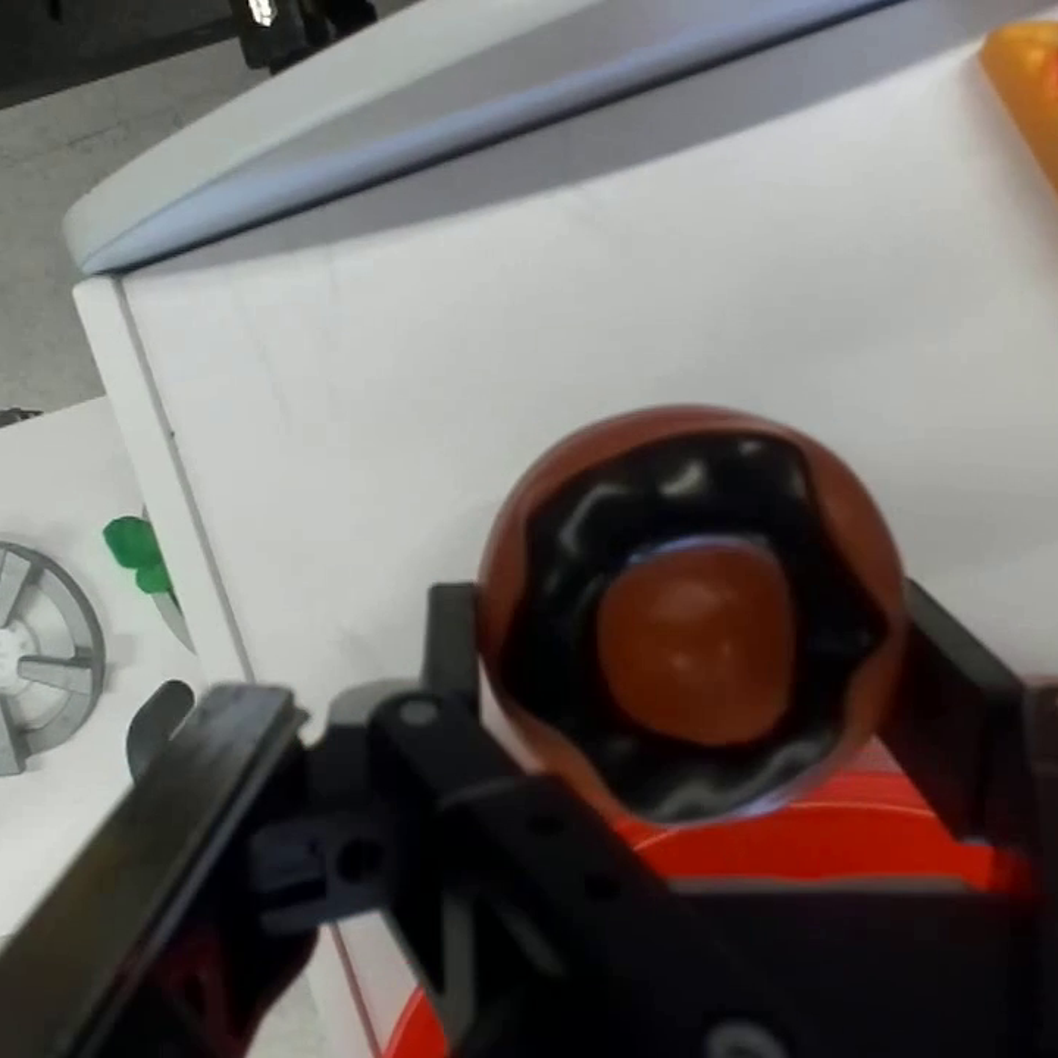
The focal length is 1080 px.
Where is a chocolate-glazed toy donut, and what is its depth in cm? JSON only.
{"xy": [689, 575], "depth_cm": 14.2}
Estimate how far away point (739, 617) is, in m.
0.141
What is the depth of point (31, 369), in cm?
109.4
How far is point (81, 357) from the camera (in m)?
1.083
